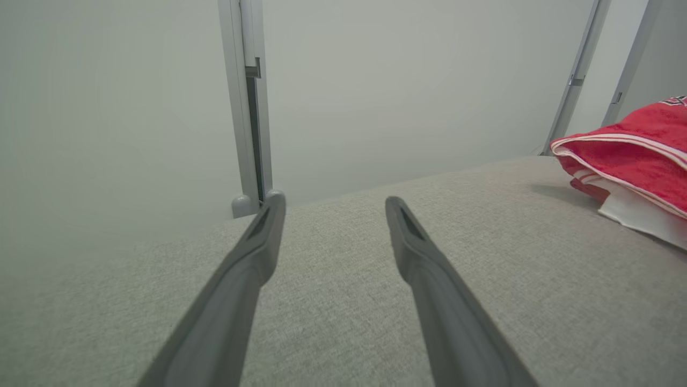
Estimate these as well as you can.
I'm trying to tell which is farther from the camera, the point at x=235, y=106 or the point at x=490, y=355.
The point at x=235, y=106

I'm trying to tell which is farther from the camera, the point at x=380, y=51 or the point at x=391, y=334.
The point at x=380, y=51

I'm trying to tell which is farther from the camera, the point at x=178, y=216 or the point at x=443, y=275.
The point at x=178, y=216

